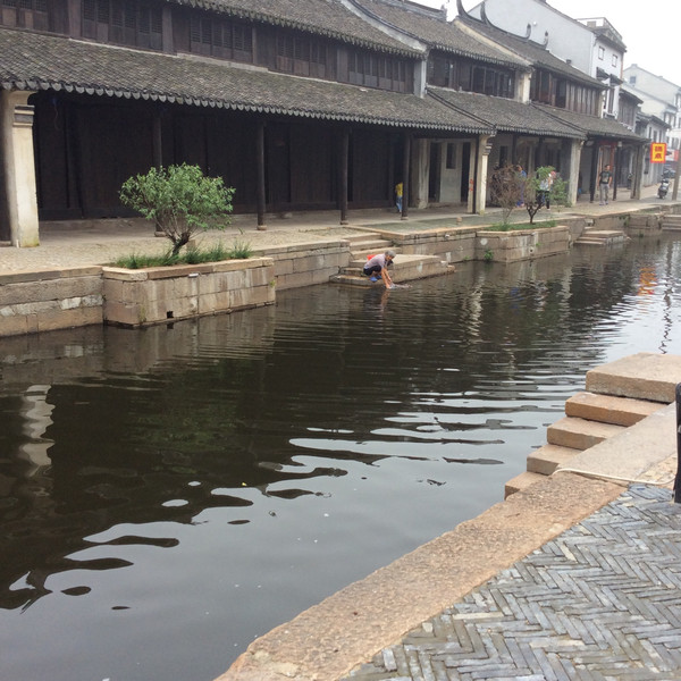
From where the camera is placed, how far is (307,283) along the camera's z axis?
53.7 feet

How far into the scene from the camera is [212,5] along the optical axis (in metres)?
18.6

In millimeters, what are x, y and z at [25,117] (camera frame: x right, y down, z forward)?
(-5514, -3904, 13336)

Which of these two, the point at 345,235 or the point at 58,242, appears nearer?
the point at 58,242

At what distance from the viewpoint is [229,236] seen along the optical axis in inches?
682

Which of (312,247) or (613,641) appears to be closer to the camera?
(613,641)

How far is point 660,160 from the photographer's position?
4675 cm

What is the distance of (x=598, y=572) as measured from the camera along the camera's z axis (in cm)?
389

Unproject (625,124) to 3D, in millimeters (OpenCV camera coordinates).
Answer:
(19145, -14501, 51094)

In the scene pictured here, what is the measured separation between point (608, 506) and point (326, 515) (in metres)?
1.97

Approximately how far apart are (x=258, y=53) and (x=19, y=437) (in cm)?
1619

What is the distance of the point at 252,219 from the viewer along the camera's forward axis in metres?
20.9

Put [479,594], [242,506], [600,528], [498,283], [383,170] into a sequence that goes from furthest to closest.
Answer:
[383,170]
[498,283]
[242,506]
[600,528]
[479,594]

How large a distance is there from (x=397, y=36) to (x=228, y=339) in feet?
62.1

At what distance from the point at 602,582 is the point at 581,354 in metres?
7.28

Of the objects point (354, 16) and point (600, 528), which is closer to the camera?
point (600, 528)

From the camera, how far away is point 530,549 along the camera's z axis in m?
4.14

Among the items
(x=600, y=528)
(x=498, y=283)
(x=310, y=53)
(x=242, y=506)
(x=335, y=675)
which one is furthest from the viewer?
(x=310, y=53)

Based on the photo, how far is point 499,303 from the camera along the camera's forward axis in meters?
15.0

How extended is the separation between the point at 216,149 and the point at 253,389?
1303cm

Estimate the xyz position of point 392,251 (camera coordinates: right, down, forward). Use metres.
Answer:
(1.21, -2.09, 17.83)

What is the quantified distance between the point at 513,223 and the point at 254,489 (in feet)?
69.5

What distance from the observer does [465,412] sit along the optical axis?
795 centimetres
